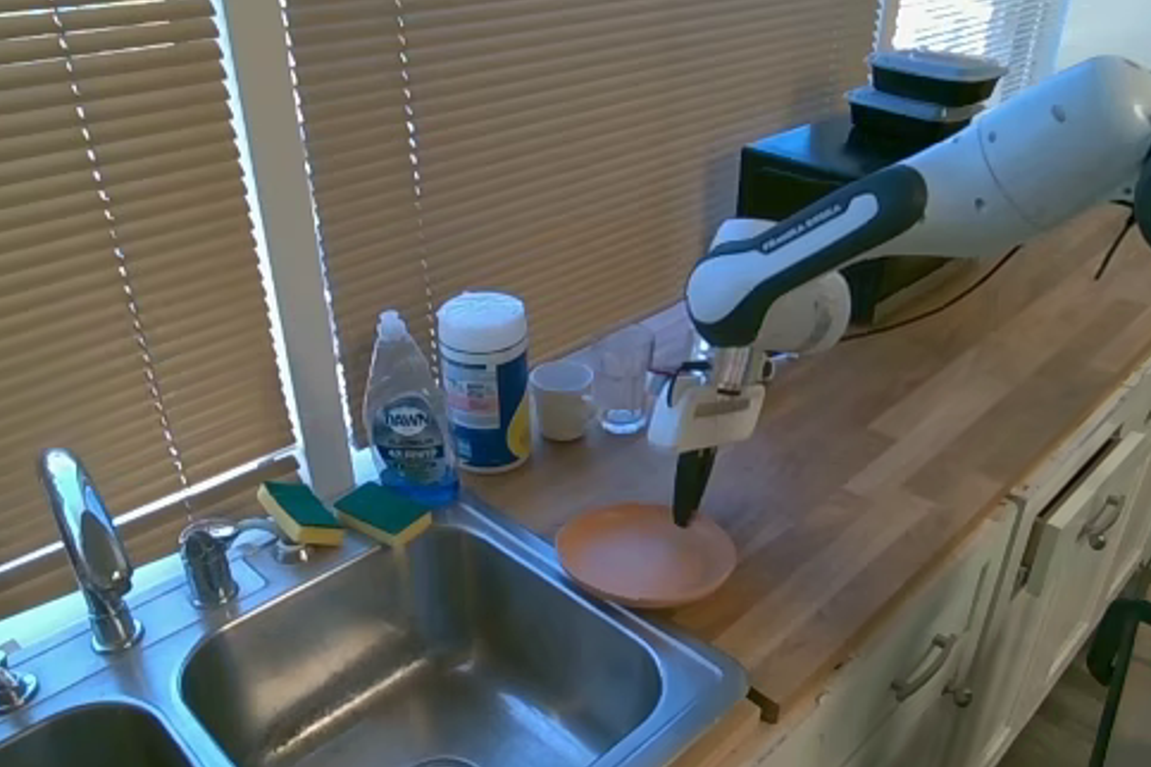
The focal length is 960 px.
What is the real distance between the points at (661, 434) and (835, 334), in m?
0.203
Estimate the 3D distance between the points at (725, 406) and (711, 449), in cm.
5.3
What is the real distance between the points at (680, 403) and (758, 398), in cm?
17.6
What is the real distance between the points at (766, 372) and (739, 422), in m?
0.066
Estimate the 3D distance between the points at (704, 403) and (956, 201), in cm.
34.9
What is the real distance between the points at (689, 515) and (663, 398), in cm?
16.6
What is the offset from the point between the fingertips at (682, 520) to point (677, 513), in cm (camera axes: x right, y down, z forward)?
-0.7, -0.9, -0.8
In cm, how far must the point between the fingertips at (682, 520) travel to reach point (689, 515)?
1.7
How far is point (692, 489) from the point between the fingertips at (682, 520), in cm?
4.8
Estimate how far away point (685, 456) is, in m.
1.078
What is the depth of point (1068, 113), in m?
0.708
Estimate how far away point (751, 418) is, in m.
1.138
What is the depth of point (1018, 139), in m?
0.734
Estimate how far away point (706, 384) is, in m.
1.024
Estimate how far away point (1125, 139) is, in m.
0.694
